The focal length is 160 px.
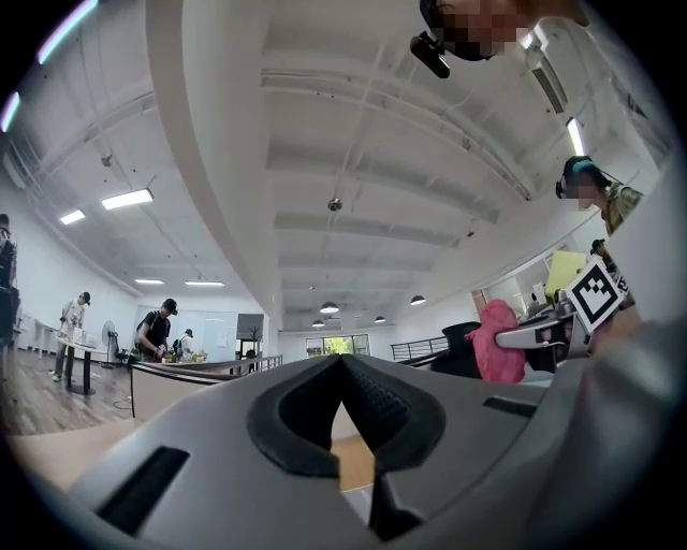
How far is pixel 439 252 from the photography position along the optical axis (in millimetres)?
4862

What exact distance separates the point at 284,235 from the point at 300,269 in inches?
51.69

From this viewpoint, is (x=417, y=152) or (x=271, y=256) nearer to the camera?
(x=417, y=152)

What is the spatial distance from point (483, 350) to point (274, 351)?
588.1 cm

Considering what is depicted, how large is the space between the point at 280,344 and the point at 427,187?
21.129ft

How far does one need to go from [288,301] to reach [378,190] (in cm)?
494.9

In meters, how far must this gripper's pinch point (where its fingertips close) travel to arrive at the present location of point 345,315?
6.337

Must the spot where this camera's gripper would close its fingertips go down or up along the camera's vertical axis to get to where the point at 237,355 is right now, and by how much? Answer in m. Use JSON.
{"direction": "down", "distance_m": 2.247}

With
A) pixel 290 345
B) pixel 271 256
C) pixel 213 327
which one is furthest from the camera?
pixel 290 345

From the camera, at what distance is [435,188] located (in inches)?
107.74

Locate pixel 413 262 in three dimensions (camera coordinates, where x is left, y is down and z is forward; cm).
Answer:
(-253.5, -47.9, 523.6)

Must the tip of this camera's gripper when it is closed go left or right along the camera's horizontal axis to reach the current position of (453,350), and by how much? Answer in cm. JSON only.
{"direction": "right", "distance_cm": 55.1}

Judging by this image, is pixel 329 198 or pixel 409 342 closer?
pixel 329 198

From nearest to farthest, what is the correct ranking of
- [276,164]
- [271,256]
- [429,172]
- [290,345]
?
[276,164] → [429,172] → [271,256] → [290,345]

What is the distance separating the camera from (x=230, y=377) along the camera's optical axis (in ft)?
1.746

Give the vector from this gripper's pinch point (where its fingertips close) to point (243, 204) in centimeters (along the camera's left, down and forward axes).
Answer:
(106.1, -84.1, 142.2)

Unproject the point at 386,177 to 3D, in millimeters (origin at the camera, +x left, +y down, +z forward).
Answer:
(-834, -1746, 2536)

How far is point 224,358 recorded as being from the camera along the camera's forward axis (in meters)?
3.803

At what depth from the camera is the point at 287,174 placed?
7.196 ft

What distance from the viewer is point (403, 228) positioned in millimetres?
3985

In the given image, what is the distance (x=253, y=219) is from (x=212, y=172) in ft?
3.929

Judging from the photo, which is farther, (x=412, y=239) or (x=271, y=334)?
(x=271, y=334)

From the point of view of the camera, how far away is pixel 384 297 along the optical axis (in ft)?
21.508

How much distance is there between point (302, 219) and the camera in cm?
342.7

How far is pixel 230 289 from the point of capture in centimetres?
456.0

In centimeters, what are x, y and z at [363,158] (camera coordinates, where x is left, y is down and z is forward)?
(-36.9, -184.4, 218.2)

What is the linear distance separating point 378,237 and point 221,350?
5.425 meters
